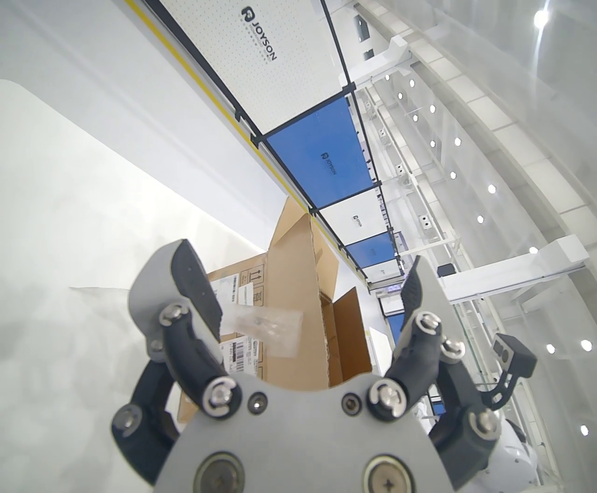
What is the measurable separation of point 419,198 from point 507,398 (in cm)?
709.6

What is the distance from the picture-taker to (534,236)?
4483 mm

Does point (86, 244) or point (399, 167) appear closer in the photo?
point (86, 244)

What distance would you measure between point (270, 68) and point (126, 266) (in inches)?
87.09

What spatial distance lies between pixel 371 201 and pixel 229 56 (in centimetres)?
255.3

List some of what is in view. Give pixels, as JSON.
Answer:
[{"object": "clear plastic pouch", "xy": [263, 324]}]

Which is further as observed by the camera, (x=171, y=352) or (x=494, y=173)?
(x=494, y=173)

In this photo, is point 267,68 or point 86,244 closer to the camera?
point 86,244

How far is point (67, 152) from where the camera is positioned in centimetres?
28.3

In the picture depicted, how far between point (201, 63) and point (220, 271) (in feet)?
7.282

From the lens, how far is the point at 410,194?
6503mm

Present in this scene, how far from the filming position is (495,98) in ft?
15.220

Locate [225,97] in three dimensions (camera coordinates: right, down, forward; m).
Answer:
(-0.780, -1.451, 2.113)

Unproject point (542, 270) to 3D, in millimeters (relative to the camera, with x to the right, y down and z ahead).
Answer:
(4730, 473, 4113)

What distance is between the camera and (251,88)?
6.512ft

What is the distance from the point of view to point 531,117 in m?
4.050

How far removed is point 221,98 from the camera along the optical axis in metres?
2.067

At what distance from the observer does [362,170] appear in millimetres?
2948
